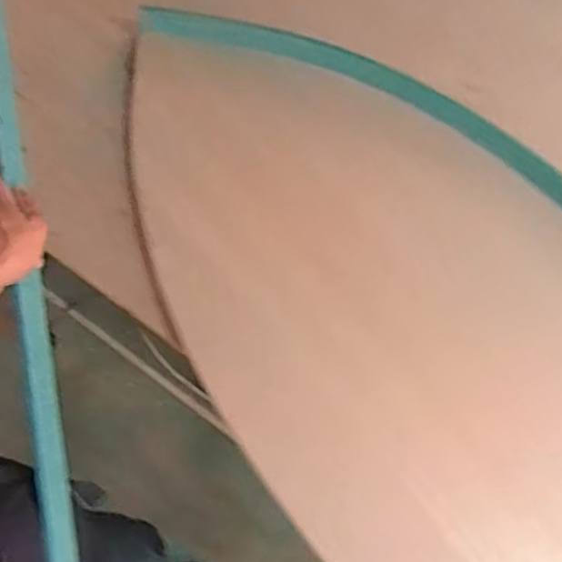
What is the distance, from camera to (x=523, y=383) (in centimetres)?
71.5

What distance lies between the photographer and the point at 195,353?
712 millimetres

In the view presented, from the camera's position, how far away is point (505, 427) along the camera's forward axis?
70.1 cm

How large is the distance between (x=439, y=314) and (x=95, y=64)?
48.8cm

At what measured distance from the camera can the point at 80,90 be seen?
81.0 centimetres

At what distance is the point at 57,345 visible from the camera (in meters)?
1.416

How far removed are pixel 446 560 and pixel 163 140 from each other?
526 mm

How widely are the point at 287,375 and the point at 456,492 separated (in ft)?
0.684

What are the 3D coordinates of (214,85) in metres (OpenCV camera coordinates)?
(-0.076, -0.215, 0.793)

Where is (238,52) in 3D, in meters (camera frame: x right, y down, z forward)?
(-0.049, -0.256, 0.811)

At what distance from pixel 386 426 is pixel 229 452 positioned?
30.02 inches

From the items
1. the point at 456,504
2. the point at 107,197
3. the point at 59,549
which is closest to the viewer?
the point at 59,549

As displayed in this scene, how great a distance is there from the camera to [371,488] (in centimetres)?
68.3

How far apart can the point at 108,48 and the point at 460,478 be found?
24.72 inches

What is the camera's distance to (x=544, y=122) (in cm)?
86.1

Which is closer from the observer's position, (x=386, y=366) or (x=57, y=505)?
(x=57, y=505)

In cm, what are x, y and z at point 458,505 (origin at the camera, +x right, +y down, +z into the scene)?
(17.8, 22.6, 67.3)

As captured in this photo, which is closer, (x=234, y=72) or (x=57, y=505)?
(x=57, y=505)

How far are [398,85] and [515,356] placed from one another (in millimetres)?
327

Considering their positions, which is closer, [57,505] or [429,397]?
[57,505]

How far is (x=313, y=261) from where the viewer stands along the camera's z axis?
2.434 feet

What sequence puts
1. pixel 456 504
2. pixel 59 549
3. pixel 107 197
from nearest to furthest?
pixel 59 549 < pixel 456 504 < pixel 107 197

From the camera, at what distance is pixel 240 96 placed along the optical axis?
31.17 inches
